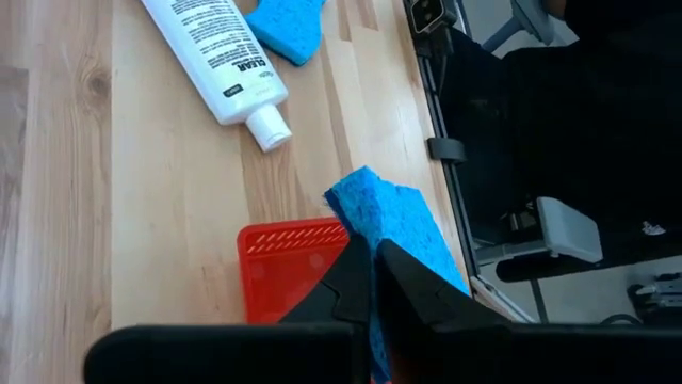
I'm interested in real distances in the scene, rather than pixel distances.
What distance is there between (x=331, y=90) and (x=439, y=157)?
0.470 ft

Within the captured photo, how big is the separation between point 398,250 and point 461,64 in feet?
2.530

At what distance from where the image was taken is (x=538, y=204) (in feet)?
2.122

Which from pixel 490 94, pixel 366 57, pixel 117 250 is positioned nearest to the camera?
pixel 117 250

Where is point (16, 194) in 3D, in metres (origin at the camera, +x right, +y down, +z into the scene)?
(-0.187, 0.000, 0.195)

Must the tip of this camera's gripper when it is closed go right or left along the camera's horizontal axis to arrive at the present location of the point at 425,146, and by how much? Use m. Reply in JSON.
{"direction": "right", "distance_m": 0.084}

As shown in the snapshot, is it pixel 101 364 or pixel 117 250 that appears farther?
pixel 117 250

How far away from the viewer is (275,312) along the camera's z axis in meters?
0.251

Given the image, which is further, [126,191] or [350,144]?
[350,144]

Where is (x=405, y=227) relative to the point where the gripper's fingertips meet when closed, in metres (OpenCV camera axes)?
(0.011, -0.008, 0.006)

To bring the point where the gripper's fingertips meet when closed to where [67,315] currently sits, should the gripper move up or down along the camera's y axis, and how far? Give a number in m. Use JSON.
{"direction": "down", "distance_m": 0.048}

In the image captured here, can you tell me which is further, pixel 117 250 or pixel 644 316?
pixel 644 316

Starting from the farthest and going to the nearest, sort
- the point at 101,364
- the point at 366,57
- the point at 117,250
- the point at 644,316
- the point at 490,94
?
the point at 644,316 → the point at 490,94 → the point at 366,57 → the point at 117,250 → the point at 101,364

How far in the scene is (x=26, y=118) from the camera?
20.7 centimetres

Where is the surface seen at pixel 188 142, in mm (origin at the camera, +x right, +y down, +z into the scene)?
(-115, -39, 254)

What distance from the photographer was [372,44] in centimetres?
39.4

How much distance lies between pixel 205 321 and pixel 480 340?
0.741 feet

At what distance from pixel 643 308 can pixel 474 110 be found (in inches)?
98.22

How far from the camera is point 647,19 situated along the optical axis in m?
0.655

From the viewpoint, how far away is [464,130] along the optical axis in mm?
739

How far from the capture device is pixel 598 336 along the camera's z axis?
0.114 feet

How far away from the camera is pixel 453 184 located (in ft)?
1.313

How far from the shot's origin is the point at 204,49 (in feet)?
0.810

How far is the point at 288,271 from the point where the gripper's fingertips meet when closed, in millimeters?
166

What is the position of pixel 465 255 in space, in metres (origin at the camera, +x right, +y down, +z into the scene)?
(0.134, 0.066, 0.379)

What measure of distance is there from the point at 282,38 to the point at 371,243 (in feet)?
0.861

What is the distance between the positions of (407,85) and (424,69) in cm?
4.5
